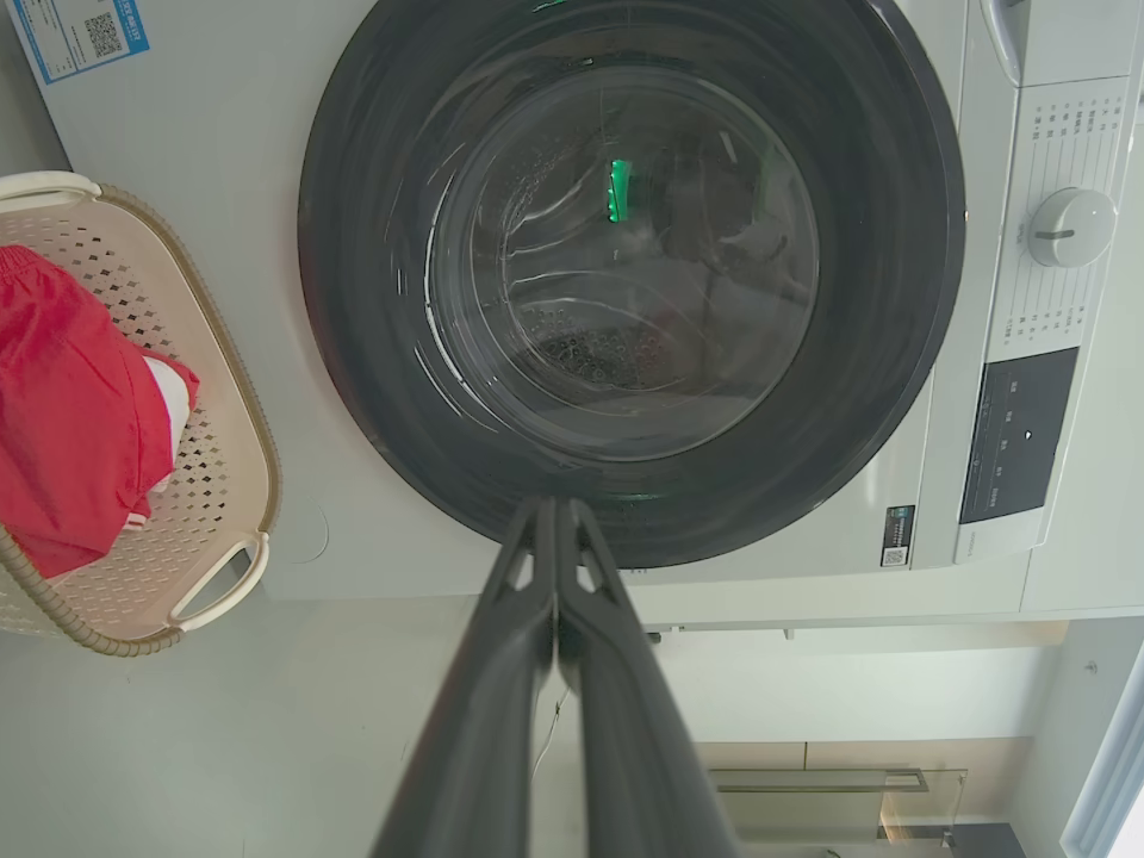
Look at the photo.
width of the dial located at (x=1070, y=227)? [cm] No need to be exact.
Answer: 5 cm
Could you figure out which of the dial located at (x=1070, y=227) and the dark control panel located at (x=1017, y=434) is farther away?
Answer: The dark control panel
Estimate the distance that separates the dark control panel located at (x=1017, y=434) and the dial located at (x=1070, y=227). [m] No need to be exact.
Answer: 0.15 m
